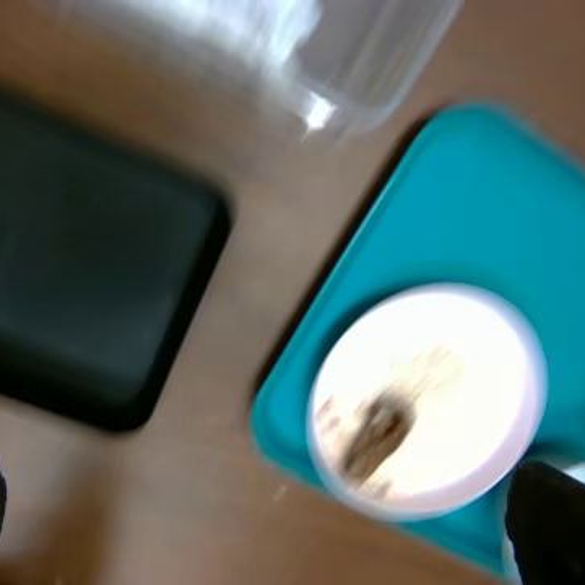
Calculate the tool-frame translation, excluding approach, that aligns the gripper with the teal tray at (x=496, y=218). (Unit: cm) right 18.0 cm, down 5.2 cm
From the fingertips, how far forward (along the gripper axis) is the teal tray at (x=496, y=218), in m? approx. 0.312 m
